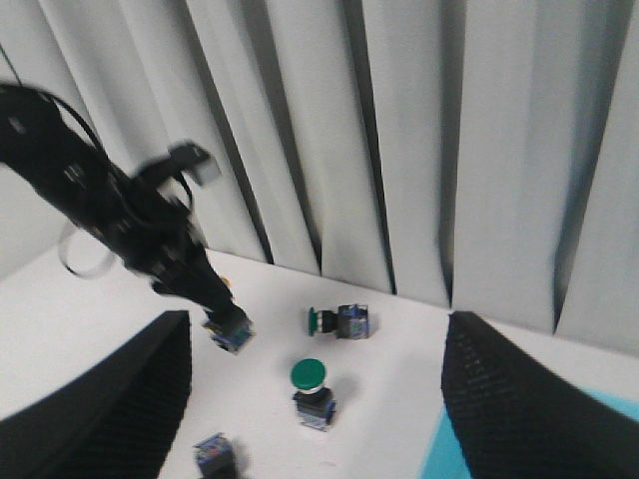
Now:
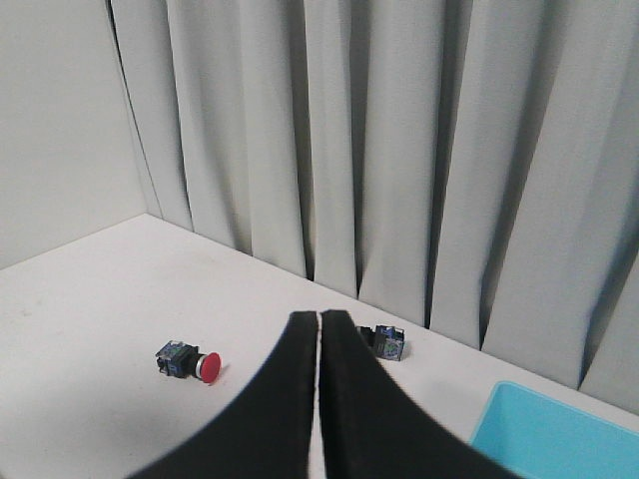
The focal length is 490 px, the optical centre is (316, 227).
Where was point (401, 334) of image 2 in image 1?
[365, 311]
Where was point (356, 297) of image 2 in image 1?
[320, 274]
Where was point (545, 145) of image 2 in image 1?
[471, 88]
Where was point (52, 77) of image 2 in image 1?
out of view
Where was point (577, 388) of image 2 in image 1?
[552, 332]
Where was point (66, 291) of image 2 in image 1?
[18, 326]
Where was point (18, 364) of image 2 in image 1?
out of view
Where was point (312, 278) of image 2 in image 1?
[272, 262]
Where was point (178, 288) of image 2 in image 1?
[133, 300]
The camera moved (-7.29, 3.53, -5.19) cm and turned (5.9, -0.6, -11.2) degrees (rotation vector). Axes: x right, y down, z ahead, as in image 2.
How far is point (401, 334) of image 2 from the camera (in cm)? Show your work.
Same point in image 1: (365, 311)
Lens distortion: small
With the camera's turn undone = (365, 311) rotated by (-5.9, 0.6, 11.2) degrees = (349, 373)
Shift in x = 349 - 401 = -52 px
Pixels from centre = 349 - 316 = 33 px
Depth = (focal length * move right - pixels from centre * move ahead) / shift = (490 * (-7.29) - 33 * (-5.19)) / (-52) = (-3572.1 - (-171.27)) / (-52) = -3400.83 / (-52) = 65.4 cm
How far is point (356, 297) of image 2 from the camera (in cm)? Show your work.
Same point in image 1: (320, 274)
Lens distortion: small
With the camera's turn undone = (320, 274) rotated by (-5.9, 0.6, 11.2) degrees = (311, 326)
Shift in x = 311 - 356 = -45 px
Pixels from centre = 311 - 316 = -5 px
Depth = (focal length * move right - pixels from centre * move ahead) / shift = (490 * (-7.29) - (-5) * (-5.19)) / (-45) = (-3572.1 - 25.95) / (-45) = -3598.05 / (-45) = 80.0 cm
